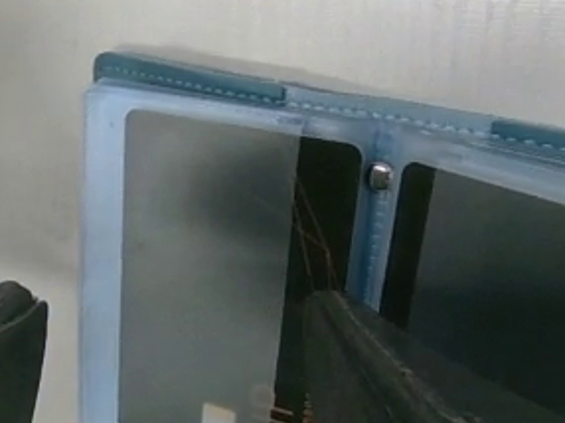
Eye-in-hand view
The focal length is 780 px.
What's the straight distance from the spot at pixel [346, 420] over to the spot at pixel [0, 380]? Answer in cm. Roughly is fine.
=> 5 cm
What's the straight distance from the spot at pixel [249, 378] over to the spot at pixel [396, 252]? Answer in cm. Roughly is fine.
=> 5 cm
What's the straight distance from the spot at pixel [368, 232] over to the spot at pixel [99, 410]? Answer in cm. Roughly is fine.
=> 9 cm
